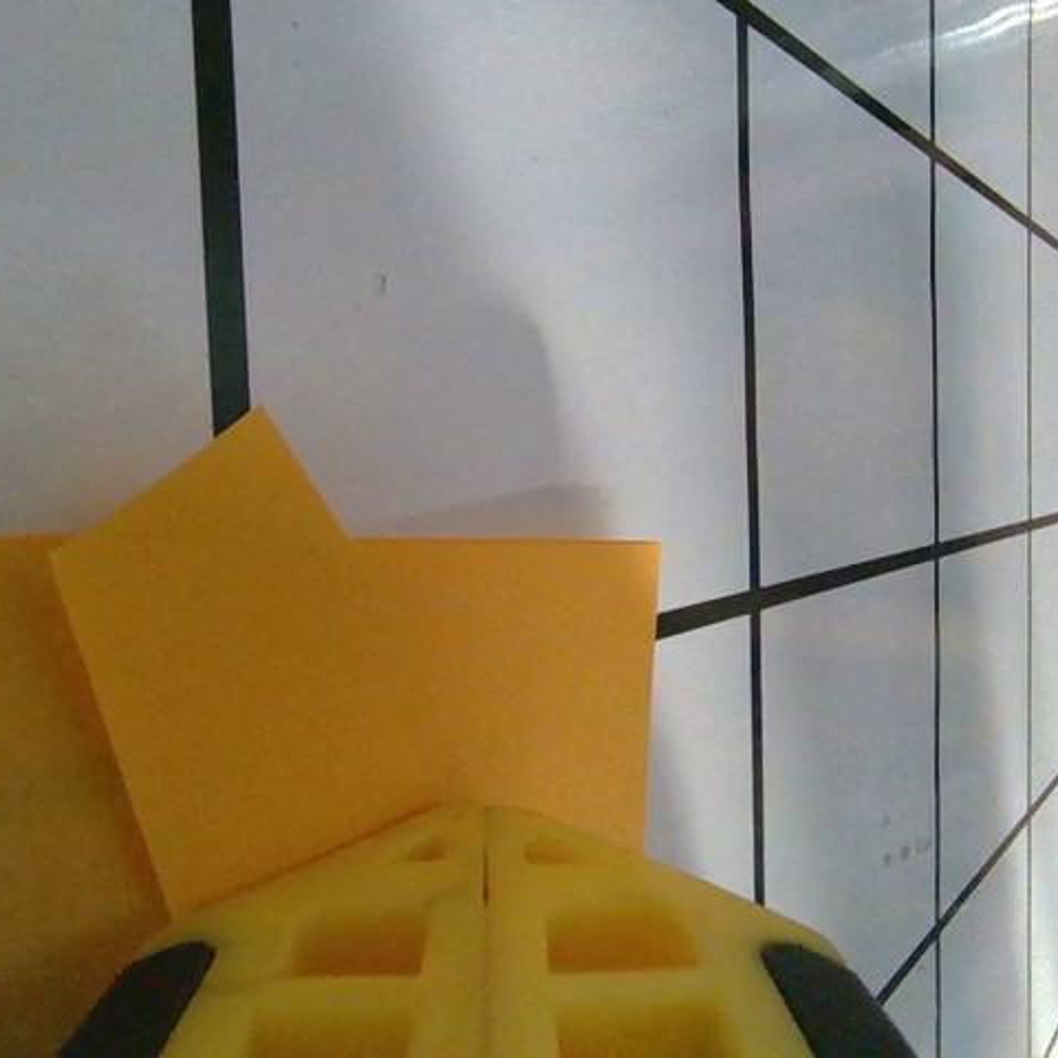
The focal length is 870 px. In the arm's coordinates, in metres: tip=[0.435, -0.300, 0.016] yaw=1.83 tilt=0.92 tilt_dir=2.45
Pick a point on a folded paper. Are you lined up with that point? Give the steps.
Folded paper: pixel (358, 706)
Going straight down, the gripper lands at: (436, 838)
Offset right in the image ≈ -0.017 m
Offset up in the image ≈ 0.018 m
Image right, in the arm's axes = (cos(yaw), sin(yaw)) = (cos(1.83), sin(1.83)) = (-0.256, 0.967)
Image up, in the arm's axes = (-sin(yaw), cos(yaw)) = (-0.967, -0.256)
Move = offset right · image right + offset up · image up = -0.017 · (-0.256, 0.967) + 0.018 · (-0.967, -0.256) = (-0.013, -0.021) m
New position = tip + move = (0.435, -0.300) + (-0.013, -0.021) = (0.422, -0.321) m
Distance to move = √((-0.013)² + (-0.021)²) = 0.025 m
Lined up (within 0.02 m)? 0.025 ≥ 0.02, so no
